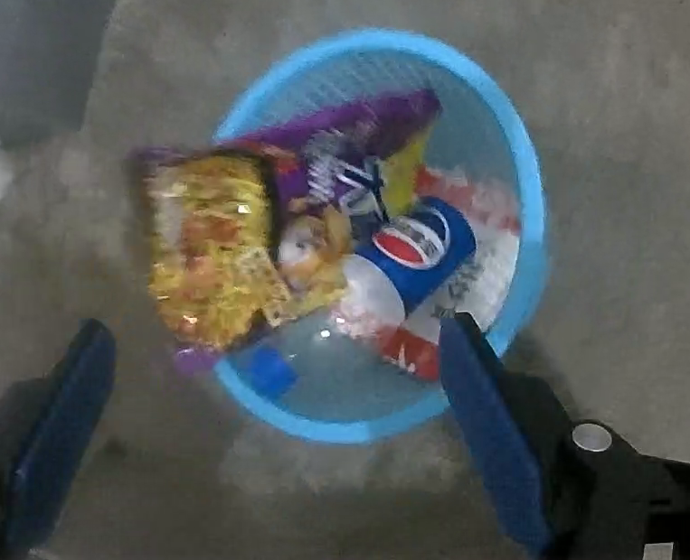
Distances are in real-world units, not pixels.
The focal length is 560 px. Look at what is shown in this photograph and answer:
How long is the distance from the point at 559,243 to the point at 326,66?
0.819 ft

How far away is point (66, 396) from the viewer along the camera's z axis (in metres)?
0.083

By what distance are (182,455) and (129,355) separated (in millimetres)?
172

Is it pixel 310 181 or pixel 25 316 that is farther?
pixel 25 316

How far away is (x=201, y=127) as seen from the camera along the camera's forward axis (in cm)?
72.4

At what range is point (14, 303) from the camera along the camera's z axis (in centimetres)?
95.9

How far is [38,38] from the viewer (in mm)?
787

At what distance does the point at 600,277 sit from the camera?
44.2cm

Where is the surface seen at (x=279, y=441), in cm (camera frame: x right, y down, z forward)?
(-6.8, 18.1, 60.2)

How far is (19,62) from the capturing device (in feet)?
2.518

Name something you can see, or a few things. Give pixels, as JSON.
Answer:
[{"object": "blue mesh basket", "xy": [533, 173]}, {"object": "Pepsi bottle", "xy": [411, 264]}, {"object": "yellow-and-purple snack bag", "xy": [216, 255]}, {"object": "blue cap", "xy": [270, 371]}]

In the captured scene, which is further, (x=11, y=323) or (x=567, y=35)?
(x=11, y=323)

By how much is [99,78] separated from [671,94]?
91.6 centimetres

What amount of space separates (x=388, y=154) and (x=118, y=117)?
2.089 ft

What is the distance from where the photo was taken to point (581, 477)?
0.074m

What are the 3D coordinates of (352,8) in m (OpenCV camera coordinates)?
(0.015, -0.324, 0.614)

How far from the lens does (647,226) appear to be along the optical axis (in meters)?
0.423

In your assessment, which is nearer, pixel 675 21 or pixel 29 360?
pixel 675 21
